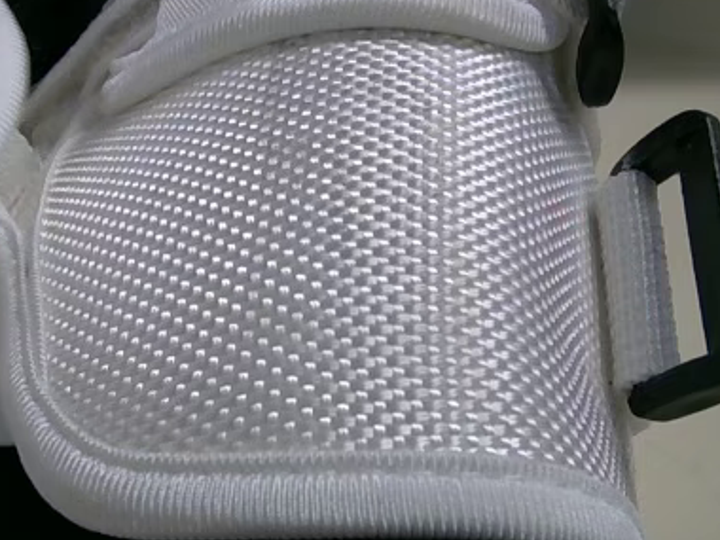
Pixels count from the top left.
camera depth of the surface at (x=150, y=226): 72 mm
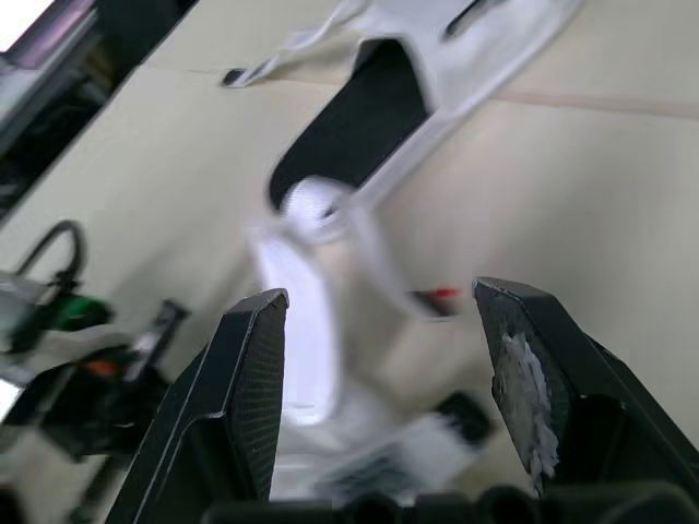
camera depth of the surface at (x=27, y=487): 298 mm
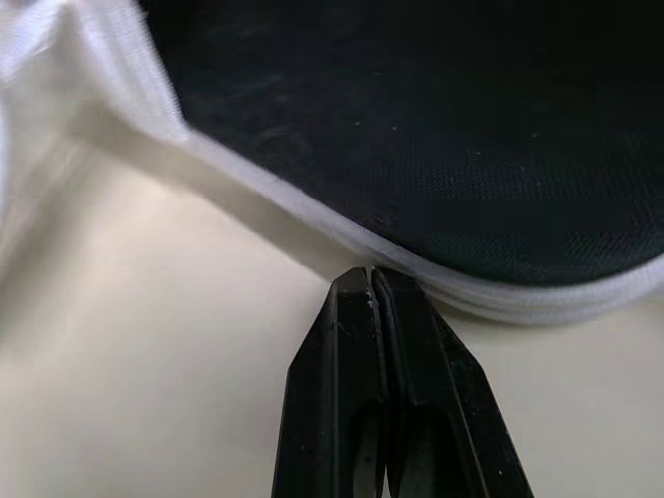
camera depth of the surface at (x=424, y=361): 62 mm
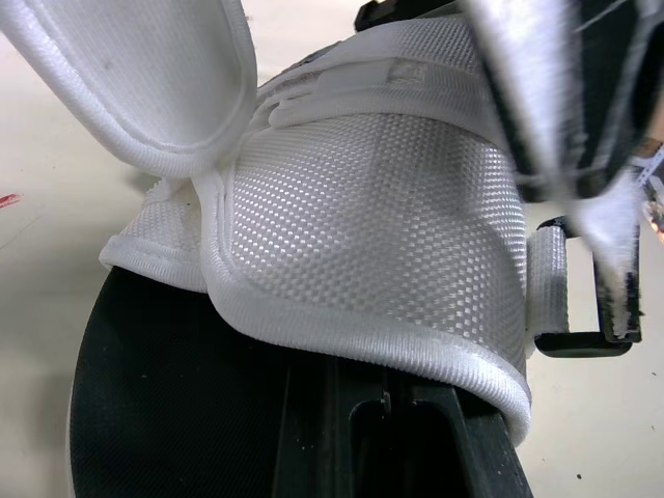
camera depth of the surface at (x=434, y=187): 72 mm
